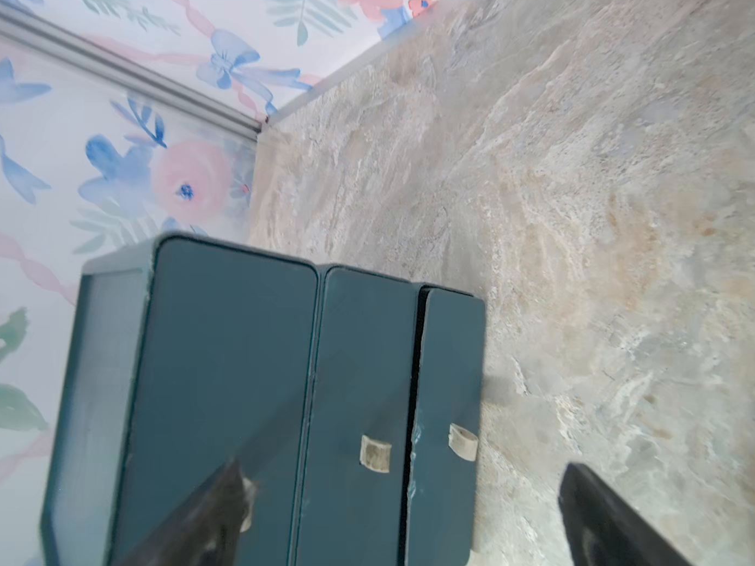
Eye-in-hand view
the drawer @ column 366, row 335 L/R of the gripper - Left.
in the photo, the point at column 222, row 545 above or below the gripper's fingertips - Below.
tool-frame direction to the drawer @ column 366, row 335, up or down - Down.
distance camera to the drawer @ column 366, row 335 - 8.3 inches.
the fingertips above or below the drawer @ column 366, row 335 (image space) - Below.
